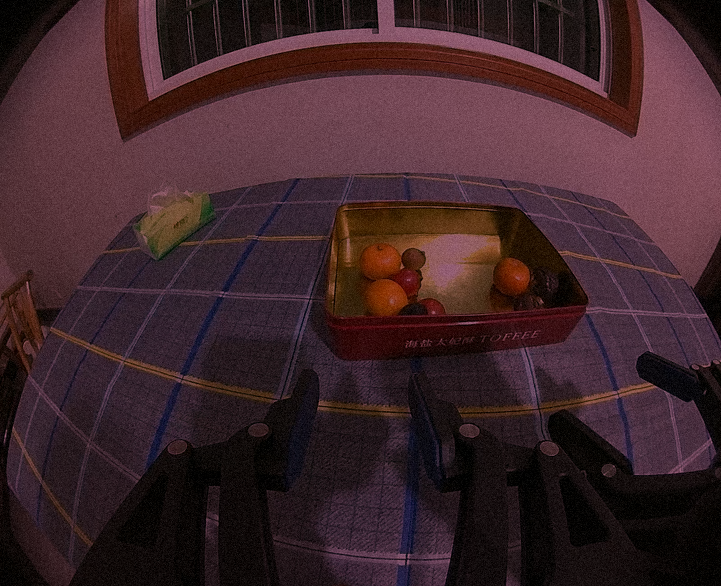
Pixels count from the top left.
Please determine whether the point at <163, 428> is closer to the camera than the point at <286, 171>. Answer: yes
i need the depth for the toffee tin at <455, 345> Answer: 213 millimeters
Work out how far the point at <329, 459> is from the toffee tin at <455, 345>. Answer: 131 millimeters
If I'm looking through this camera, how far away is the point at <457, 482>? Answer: 63 millimeters
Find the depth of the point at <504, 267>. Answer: 254 millimeters
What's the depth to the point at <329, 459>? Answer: 171 millimeters
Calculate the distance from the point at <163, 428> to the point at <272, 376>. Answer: 117 millimeters
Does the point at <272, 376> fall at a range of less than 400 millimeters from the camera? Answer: yes
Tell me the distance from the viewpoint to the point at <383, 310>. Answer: 234 millimeters
